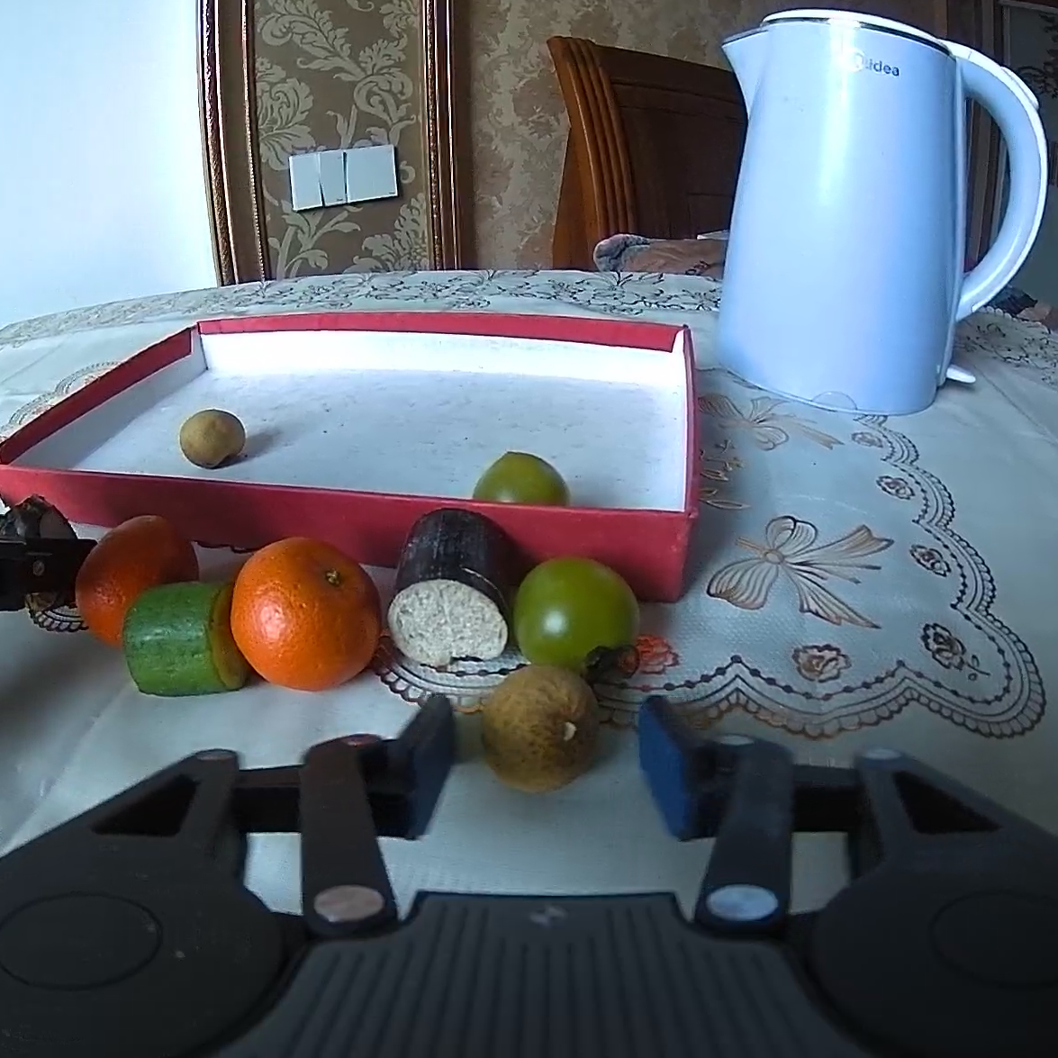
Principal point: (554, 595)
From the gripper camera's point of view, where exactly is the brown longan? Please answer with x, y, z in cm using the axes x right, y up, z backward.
[-0.1, -4.1, -14.6]

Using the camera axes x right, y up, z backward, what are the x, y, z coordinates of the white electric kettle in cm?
[16.9, 18.6, -30.2]

